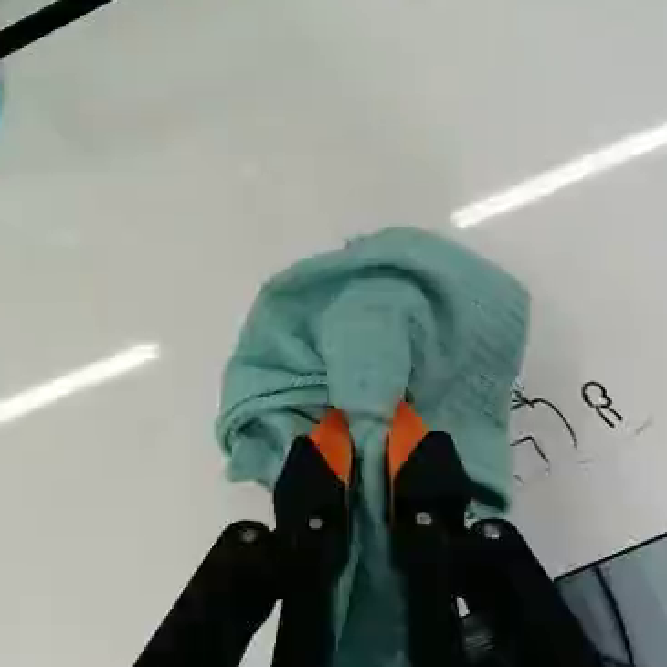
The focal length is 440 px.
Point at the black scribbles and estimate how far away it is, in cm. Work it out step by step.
Position in the image: (600, 404)
Edges: (584, 383), (622, 425)
Size in pixels = sqrt((622 - 584)^2 + (425 - 383)^2) = 57 px
True size ≈ 3.5 cm
Distance = focal length * true size / size in pixels = 440 * 3.5 / 57 = 27.0 cm
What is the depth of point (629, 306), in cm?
29.1
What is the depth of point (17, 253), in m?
0.366
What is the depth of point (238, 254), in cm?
33.8
